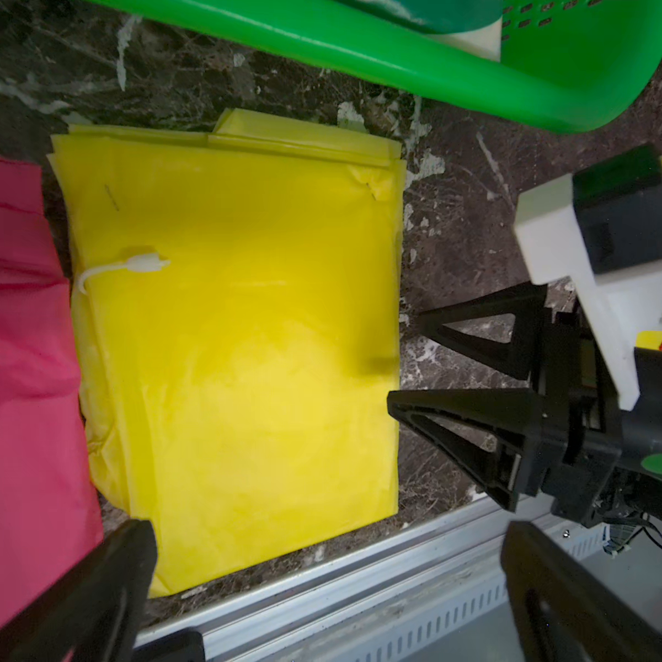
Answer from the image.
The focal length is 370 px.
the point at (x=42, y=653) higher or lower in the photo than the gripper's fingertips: lower
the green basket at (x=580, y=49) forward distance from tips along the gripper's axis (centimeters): 16.5
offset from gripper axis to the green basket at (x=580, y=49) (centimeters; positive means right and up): (+12.7, +12.2)
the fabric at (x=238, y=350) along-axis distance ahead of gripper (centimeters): 11.3
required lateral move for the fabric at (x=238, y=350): left
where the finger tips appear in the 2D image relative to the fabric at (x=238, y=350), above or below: below
